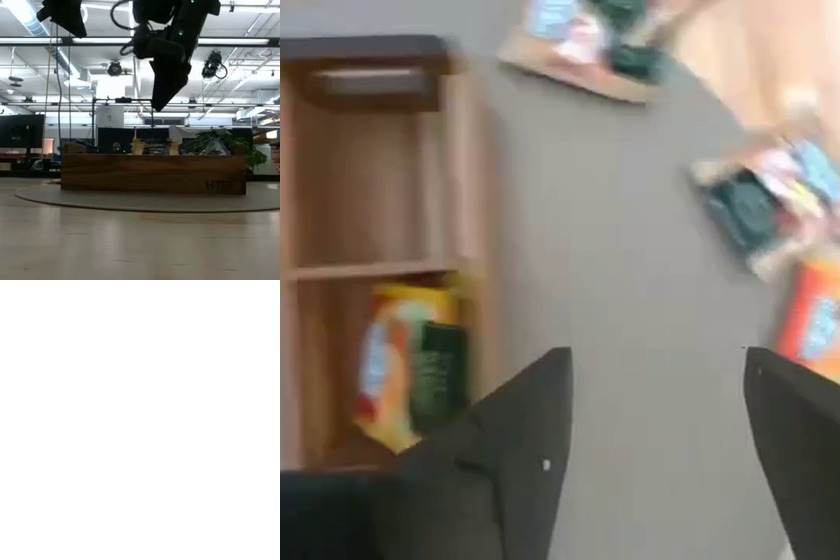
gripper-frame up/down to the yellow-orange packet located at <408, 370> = 1.8 inches down
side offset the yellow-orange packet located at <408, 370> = 3.6 inches left
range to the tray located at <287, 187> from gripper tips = 6.7 inches
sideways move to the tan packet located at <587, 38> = 1.0 inches left
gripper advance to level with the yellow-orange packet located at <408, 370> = 3.0 inches
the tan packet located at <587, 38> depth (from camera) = 9.5 inches
